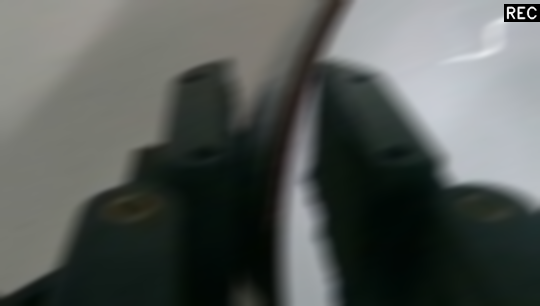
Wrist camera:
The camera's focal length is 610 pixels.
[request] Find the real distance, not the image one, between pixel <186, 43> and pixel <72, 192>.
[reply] About 40 mm, straight-line.
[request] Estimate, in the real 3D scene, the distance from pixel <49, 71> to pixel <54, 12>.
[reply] Estimated: 12 mm.
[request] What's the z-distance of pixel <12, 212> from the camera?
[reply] The depth is 120 mm.
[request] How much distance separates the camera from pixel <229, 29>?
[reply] Looks like 133 mm.
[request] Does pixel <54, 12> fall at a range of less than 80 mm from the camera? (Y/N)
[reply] N
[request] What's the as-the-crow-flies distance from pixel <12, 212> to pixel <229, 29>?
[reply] It's about 59 mm.
